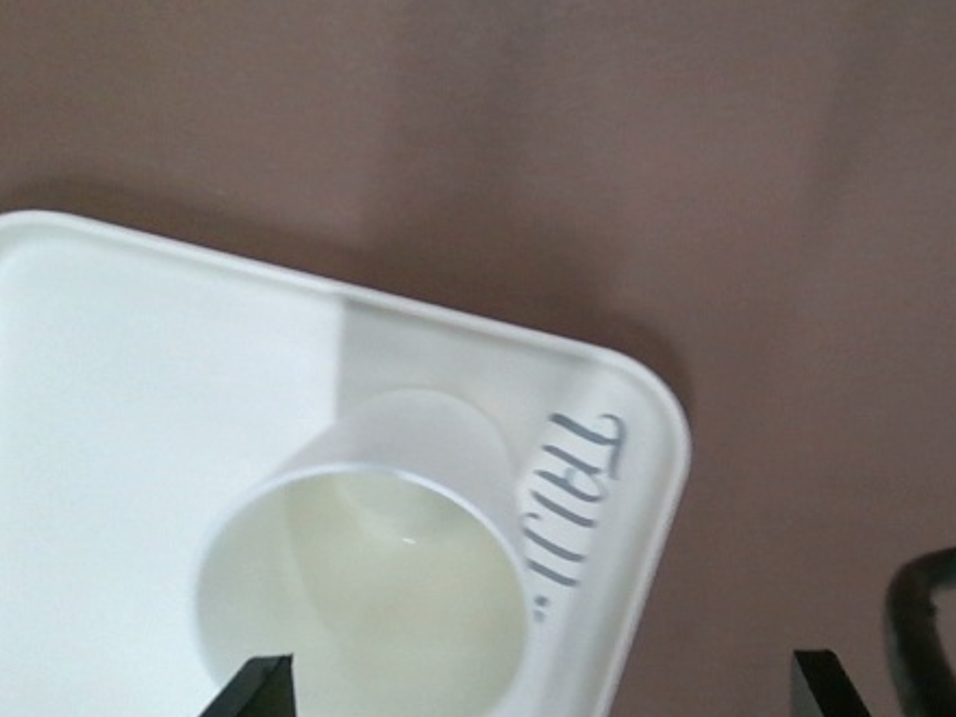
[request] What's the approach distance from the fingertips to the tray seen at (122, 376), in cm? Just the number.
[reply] 9.6
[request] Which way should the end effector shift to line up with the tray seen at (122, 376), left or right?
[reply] left
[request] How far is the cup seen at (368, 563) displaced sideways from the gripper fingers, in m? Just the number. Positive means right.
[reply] -0.060
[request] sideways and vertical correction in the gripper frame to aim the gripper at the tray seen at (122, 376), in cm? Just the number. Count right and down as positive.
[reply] (-13.2, -4.4)
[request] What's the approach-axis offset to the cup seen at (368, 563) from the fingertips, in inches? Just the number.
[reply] 3.9
